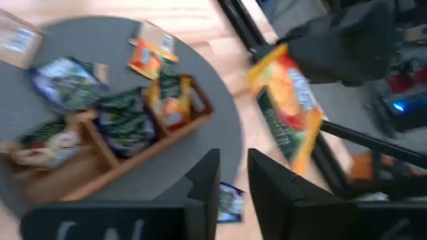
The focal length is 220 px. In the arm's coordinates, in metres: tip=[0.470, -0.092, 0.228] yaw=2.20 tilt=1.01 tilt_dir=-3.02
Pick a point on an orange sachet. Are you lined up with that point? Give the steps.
Orange sachet: pixel (288, 107)
Spot straight below the gripper: (114, 203)
Error right in the picture ≈ 0.043 m
Error up in the picture ≈ 0.043 m
Picture right, in the arm's axes = (cos(yaw), sin(yaw)) = (cos(2.20), sin(2.20)) = (-0.589, 0.808)
Picture up, in the arm's axes = (-sin(yaw), cos(yaw)) = (-0.808, -0.589)
Move = error right × picture right + error up × picture up = 0.043 × (-0.589, 0.808) + 0.043 × (-0.808, -0.589) = (-0.060, 0.009) m
New position = tip + move = (0.470, -0.092) + (-0.060, 0.009) = (0.410, -0.083) m
Distance to move = √((-0.060)² + 0.009²) = 0.061 m
Lined up (within 0.02 m)? 0.061 ≥ 0.02, so no
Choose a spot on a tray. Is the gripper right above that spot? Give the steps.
Tray: pixel (113, 150)
Spot straight below the gripper: (114, 203)
Error right in the picture ≈ -0.019 m
Error up in the picture ≈ 0.059 m
Picture right, in the arm's axes = (cos(yaw), sin(yaw)) = (cos(2.20), sin(2.20)) = (-0.589, 0.808)
Picture up, in the arm's axes = (-sin(yaw), cos(yaw)) = (-0.808, -0.589)
Move = error right × picture right + error up × picture up = -0.019 × (-0.589, 0.808) + 0.059 × (-0.808, -0.589) = (-0.036, -0.050) m
New position = tip + move = (0.470, -0.092) + (-0.036, -0.050) = (0.434, -0.142) m
Distance to move = √((-0.036)² + (-0.050)²) = 0.062 m
Lined up (within 0.02 m)? 0.062 ≥ 0.02, so no
